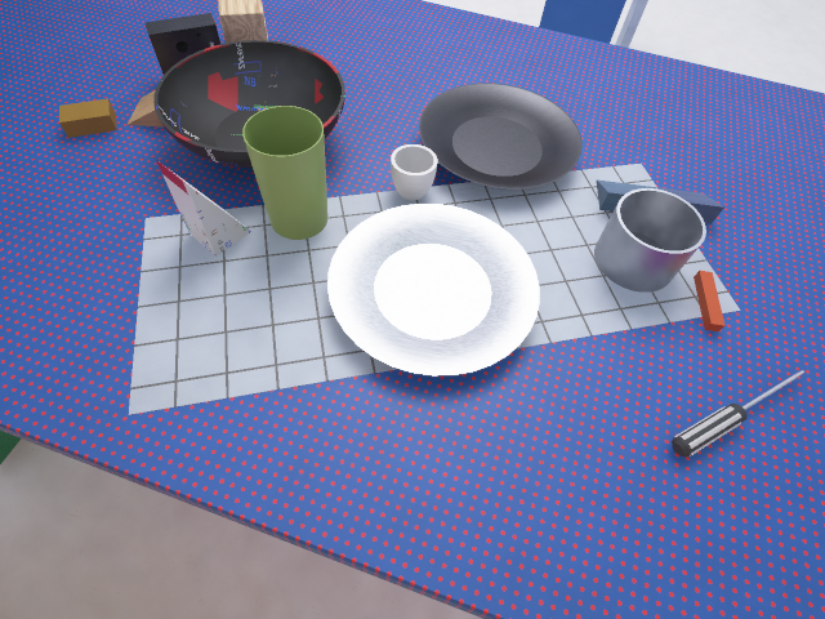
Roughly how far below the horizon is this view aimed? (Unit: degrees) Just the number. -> 56
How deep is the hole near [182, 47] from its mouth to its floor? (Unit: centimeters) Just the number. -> 1.8
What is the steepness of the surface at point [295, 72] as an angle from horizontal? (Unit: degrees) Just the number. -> 53
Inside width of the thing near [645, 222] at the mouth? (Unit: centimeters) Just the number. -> 7.7
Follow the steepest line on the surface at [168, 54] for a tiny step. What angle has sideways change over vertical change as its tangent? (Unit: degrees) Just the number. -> 0
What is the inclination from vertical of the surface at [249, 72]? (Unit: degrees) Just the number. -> 41
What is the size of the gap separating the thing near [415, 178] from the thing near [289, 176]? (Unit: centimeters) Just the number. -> 7.1
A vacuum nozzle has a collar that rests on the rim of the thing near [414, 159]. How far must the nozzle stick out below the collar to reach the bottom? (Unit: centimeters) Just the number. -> 3.9
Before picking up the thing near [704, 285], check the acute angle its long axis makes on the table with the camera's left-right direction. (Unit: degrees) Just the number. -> 82
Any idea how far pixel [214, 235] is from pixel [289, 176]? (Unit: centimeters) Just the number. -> 10.0
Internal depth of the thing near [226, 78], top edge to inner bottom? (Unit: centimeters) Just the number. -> 5.5
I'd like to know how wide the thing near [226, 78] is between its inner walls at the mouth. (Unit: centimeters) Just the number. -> 19.2
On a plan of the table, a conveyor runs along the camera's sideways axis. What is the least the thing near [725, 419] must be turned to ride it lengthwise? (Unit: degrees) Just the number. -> 28
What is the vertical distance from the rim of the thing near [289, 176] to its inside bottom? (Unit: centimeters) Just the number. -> 10.1
